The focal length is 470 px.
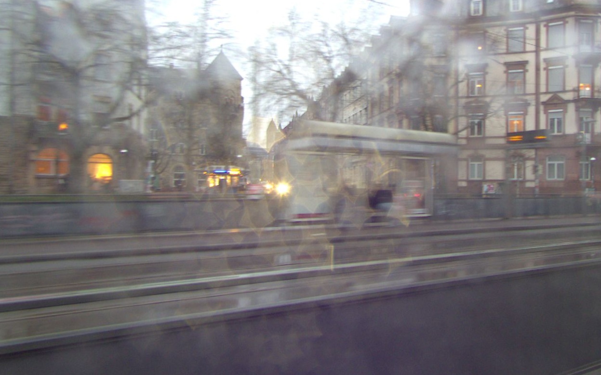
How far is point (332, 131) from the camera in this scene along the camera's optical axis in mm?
12083

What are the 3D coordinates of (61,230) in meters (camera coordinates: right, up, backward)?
(-5.06, -0.87, -10.31)

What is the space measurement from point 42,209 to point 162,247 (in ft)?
9.39

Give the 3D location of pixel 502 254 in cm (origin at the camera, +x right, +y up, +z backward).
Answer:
(407, -130, -943)

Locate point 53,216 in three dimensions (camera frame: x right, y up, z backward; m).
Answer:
(-5.20, -0.59, -10.28)

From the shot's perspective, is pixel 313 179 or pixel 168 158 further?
pixel 168 158

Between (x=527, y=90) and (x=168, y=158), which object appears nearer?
(x=527, y=90)

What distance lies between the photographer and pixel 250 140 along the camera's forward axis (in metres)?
21.6

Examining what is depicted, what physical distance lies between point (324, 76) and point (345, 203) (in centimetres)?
1528

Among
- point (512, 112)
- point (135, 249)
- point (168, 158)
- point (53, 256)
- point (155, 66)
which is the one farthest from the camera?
point (168, 158)

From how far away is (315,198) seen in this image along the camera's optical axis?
1342 centimetres

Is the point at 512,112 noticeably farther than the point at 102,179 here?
Yes

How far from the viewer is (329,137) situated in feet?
39.8

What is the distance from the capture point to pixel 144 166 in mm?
52639

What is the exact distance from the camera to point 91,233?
10701mm

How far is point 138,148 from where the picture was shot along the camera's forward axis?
4238 cm

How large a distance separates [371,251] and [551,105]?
1312 inches

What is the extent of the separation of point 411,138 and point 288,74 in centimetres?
1728

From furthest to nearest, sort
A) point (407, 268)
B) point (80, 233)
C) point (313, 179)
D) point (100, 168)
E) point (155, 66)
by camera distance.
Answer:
point (100, 168)
point (155, 66)
point (407, 268)
point (313, 179)
point (80, 233)

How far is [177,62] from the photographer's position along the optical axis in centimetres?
2097

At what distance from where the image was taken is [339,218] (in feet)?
43.6

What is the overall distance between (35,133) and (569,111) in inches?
1644

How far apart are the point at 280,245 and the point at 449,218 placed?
7.57 meters
